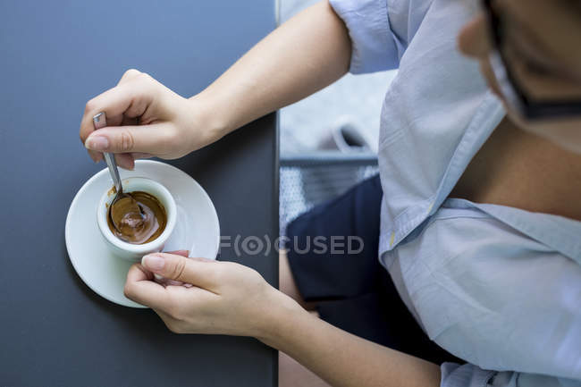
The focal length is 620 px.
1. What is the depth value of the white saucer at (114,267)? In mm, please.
Looks like 497 mm.
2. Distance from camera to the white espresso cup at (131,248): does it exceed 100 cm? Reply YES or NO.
NO
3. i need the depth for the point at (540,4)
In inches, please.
Approximately 13 in.
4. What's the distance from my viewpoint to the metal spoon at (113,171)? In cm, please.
48 cm.
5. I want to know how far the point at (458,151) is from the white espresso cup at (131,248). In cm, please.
Approximately 27 cm.
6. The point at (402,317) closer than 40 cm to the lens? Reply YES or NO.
NO
